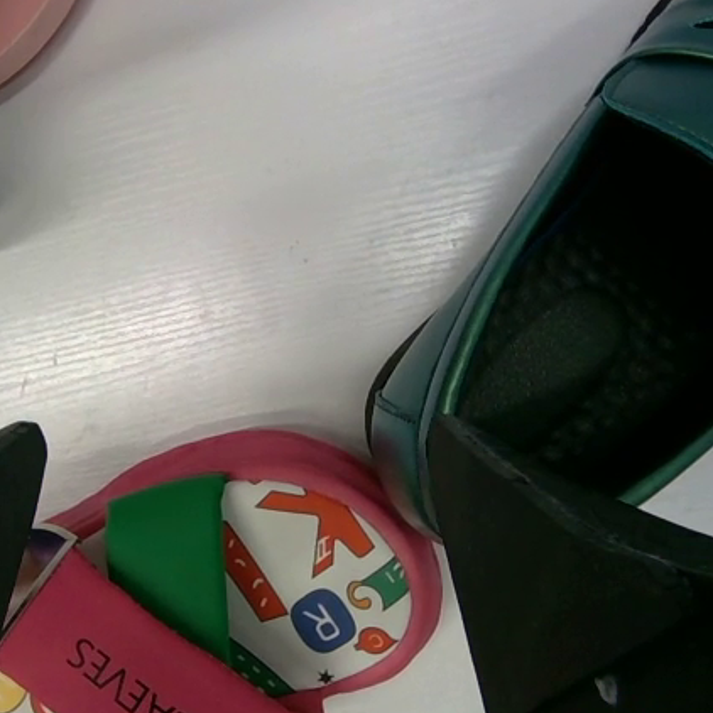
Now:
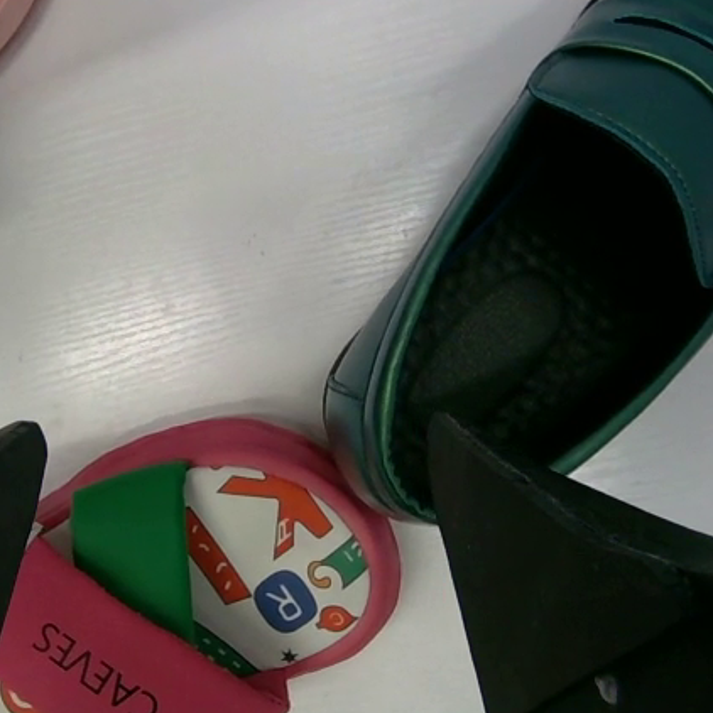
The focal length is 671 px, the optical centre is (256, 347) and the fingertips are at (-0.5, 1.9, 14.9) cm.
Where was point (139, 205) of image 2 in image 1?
[179, 208]
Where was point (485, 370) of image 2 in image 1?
[539, 390]
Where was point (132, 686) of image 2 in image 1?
[167, 707]
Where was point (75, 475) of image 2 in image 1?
[108, 484]
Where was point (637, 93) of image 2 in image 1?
out of view
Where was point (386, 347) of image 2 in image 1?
[443, 367]
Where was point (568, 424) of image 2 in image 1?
[629, 449]
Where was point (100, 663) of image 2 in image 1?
[135, 681]
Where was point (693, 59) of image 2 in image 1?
out of view
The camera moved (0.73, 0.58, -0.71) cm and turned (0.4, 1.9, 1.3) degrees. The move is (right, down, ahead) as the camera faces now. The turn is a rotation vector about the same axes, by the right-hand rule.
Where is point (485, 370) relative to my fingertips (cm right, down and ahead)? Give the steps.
Same point in image 1: (539, 390)
Lens distortion: small
Corrected for the turn = (539, 390) rotated by (-0.4, -1.9, -1.3) degrees = (514, 388)
Shift in x = 514 - 485 = 29 px
Pixels from centre = 514 - 256 = 258 px
Depth = (focal length * move right - pixels from centre * move ahead) / shift = (671 * 0.73 - 258 * (-0.71)) / 29 = (489.83 - (-183.18)) / 29 = 673.01 / 29 = 23.2 cm
Right of the camera = (x - centre x) * depth / focal length = (485 - 256) * 23.2 / 671 = 7.9 cm
Down from the camera = (y - centre y) * depth / focal length = (370 - 347) * 23.2 / 671 = 0.8 cm
From the fingertips = (right, down, depth) - fingertips = (7.9, 0.8, 23.2) - (-0.5, 1.9, 14.9) = (8.4, -1.1, 8.3) cm
Between the fingers? no
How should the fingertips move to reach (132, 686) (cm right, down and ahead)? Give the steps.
Same point in image 1: (167, 707)
Lens distortion: small
Corrected for the turn = (167, 707) rotated by (-0.4, -1.9, -1.3) degrees = (152, 717)
Shift in y = 717 - 686 = 31 px
Pixels from centre = 717 - 347 = 370 px
Depth = (focal length * move down - pixels from centre * move ahead) / shift = (671 * 0.58 - 370 * (-0.71)) / 31 = (389.18 - (-262.7)) / 31 = 651.88 / 31 = 21.0 cm
Right of the camera = (x - centre x) * depth / focal length = (132 - 256) * 21.0 / 671 = -3.9 cm
Down from the camera = (y - centre y) * depth / focal length = (686 - 347) * 21.0 / 671 = 10.6 cm
From the fingertips = (right, down, depth) - fingertips = (-3.9, 10.6, 21.0) - (-0.5, 1.9, 14.9) = (-3.4, 8.7, 6.1) cm
Between the fingers? no
